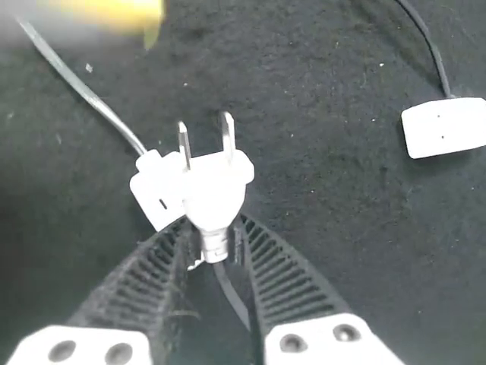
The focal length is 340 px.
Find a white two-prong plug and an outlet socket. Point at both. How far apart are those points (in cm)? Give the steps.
White two-prong plug: at (219, 181), depth ≈ 11.3 cm
Outlet socket: at (444, 125), depth ≈ 19.3 cm
Offset across the image ≈ 12.5 cm
Depth offset = 19.3 − 11.3 = 8.0 cm
Distance = √(offset across the image² + depth offset²) = √(12.5² + 8.0²) = 14.8 cm
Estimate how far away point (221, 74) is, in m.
0.187
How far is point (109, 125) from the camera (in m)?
0.174
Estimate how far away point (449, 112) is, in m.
0.192
